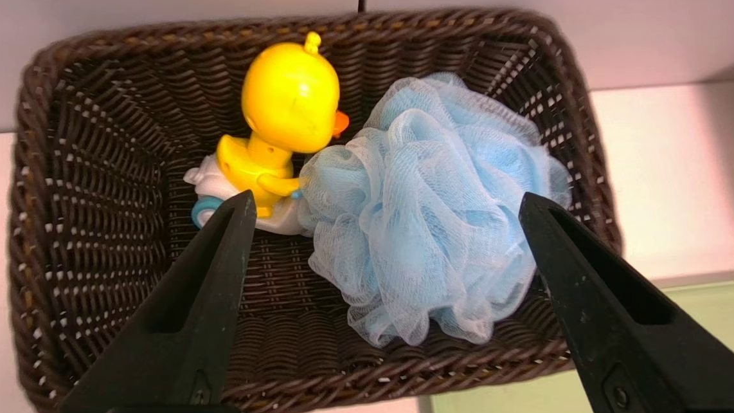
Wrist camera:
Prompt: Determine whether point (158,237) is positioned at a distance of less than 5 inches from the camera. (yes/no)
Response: no

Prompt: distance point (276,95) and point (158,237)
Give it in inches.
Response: 5.6 inches

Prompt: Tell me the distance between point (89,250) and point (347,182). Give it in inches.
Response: 5.8 inches

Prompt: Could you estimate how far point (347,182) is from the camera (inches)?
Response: 8.3 inches

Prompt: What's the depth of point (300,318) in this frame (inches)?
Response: 10.9 inches

